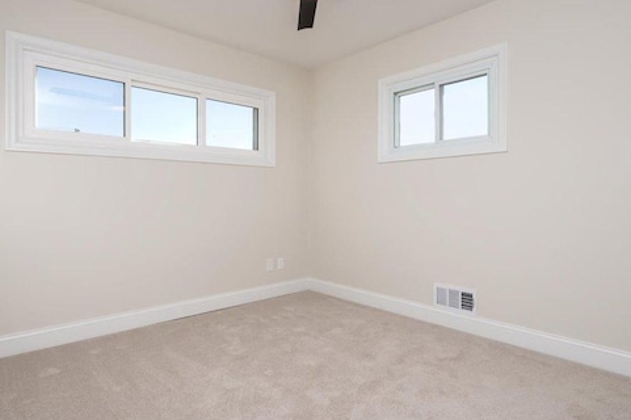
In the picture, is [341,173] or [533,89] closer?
[533,89]

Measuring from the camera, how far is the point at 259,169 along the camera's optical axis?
4043mm

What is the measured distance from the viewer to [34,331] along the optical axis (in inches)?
105

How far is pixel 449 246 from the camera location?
10.6 ft

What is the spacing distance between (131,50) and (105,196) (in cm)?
125

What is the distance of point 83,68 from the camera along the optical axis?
2.90 metres

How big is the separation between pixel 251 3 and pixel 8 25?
170 cm

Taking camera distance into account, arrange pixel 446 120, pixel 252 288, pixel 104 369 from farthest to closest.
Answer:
pixel 252 288 > pixel 446 120 > pixel 104 369

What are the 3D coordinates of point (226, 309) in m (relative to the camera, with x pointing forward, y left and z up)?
(3.70, 0.88, -0.97)

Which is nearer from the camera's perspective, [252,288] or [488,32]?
[488,32]

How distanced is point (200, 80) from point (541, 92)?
113 inches

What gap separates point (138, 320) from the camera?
10.3ft

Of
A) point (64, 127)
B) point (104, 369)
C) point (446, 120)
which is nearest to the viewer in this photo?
point (104, 369)

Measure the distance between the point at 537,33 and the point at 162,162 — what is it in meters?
3.13

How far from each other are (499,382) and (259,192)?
275 cm

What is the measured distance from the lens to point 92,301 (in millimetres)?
2929

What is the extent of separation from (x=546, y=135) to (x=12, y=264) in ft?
12.6

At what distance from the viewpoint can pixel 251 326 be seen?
10.5 ft

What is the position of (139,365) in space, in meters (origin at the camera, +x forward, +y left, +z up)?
(2.43, 1.14, -1.01)

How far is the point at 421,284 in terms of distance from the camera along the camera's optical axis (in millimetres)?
3418

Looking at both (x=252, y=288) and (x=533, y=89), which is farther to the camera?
(x=252, y=288)

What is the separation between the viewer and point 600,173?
2.47 metres

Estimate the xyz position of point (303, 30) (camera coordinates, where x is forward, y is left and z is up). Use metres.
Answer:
(3.39, 0.11, 1.63)
